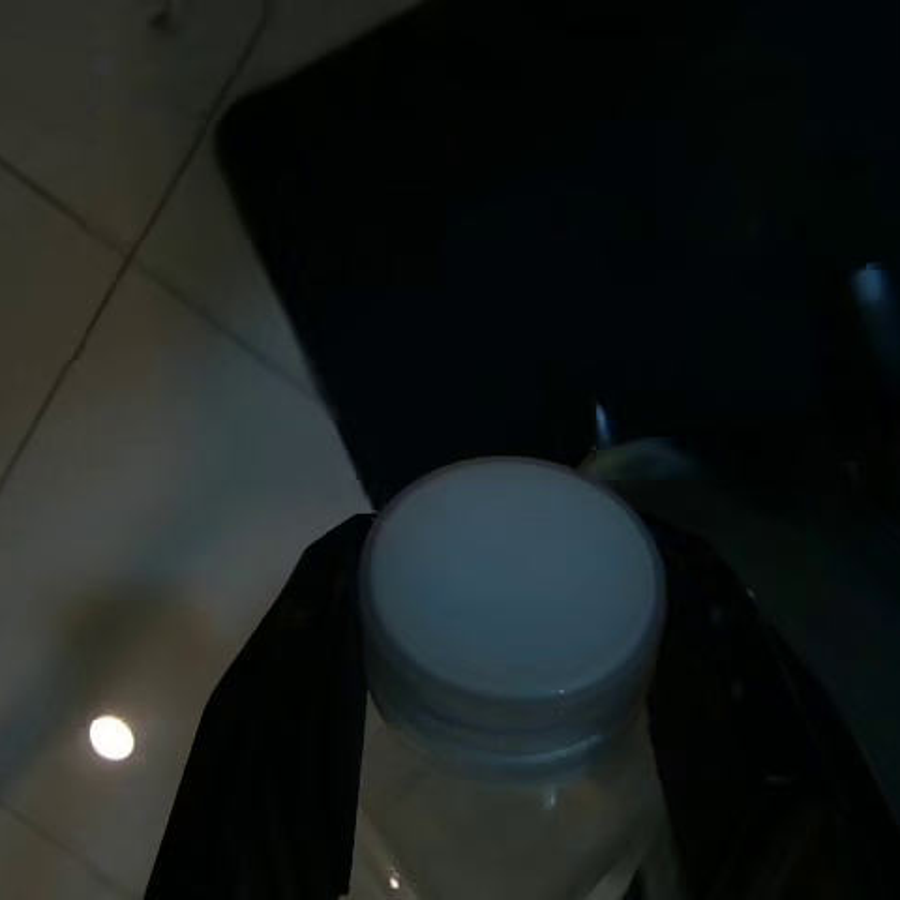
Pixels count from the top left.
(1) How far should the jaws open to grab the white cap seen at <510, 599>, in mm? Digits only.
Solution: 33
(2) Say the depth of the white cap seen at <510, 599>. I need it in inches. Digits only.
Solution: 3.3
